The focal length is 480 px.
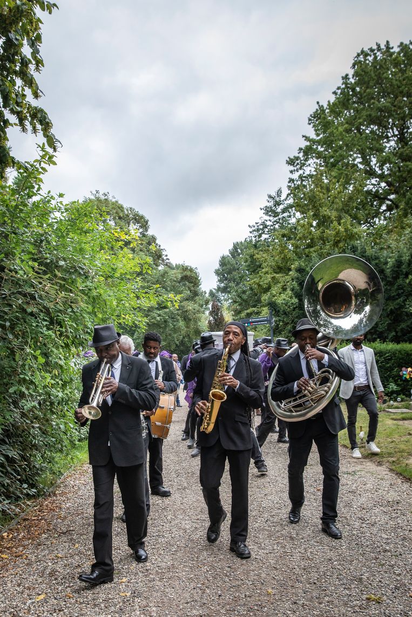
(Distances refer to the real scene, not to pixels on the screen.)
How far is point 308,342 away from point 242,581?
7.63 ft

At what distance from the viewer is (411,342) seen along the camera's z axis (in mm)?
15906

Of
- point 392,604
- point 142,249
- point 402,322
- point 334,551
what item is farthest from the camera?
point 142,249

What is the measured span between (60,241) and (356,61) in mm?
27775

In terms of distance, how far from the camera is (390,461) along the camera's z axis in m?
7.48

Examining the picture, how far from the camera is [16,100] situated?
17.4ft

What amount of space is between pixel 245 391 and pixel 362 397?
412 cm

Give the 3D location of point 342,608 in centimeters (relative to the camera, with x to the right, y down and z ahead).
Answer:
(96, 212, 343)

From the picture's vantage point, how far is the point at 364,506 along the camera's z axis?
5652mm

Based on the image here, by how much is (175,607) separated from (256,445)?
3.86 meters

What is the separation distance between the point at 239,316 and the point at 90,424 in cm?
4012

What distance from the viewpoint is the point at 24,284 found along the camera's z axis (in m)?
4.96

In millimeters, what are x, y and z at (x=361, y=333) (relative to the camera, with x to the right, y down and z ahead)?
(1619, 261, 5047)

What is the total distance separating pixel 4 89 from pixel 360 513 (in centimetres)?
594

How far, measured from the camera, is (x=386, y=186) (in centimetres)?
2795

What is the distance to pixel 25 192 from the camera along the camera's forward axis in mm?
5320

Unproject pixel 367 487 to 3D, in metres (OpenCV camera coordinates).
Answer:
(2.12, 2.35, 6.34)

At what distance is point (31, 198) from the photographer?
5719mm

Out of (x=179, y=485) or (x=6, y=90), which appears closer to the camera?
(x=6, y=90)

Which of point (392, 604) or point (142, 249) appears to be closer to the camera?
point (392, 604)

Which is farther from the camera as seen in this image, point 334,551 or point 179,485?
point 179,485

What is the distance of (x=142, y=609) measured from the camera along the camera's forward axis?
139 inches

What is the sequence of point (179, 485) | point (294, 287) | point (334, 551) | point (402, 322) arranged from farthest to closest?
point (294, 287)
point (402, 322)
point (179, 485)
point (334, 551)
